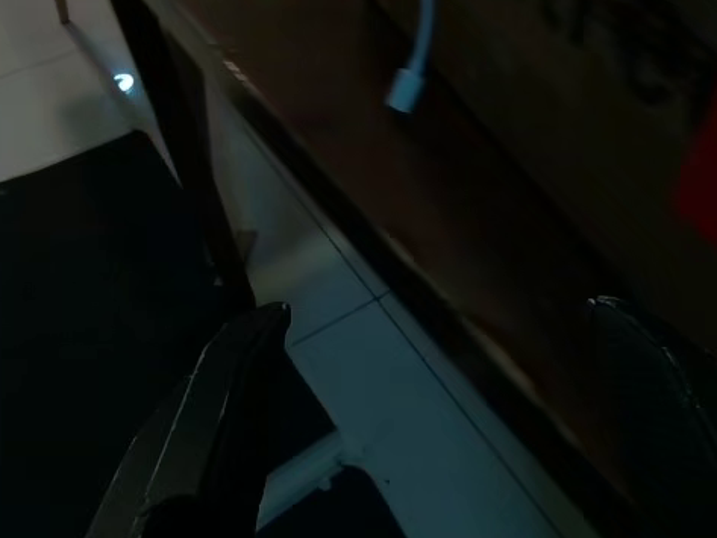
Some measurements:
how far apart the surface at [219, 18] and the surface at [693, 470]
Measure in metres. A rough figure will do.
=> 0.34 metres
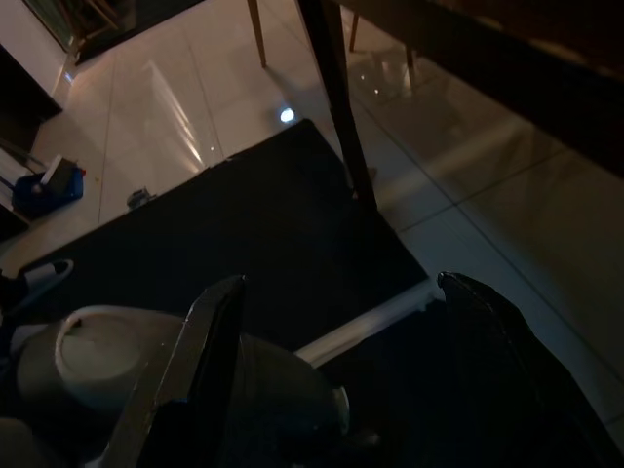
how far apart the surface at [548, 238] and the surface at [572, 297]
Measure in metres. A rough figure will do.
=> 0.16 metres
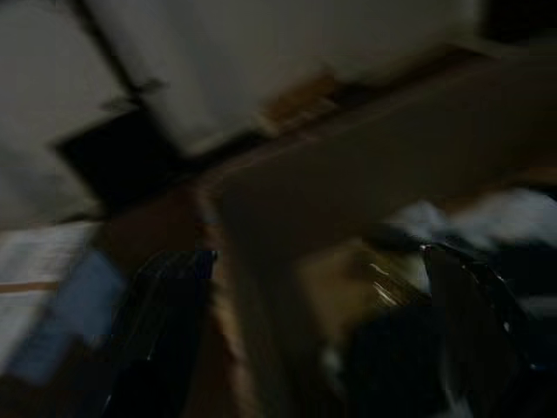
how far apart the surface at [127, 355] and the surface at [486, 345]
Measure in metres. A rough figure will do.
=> 0.07 metres
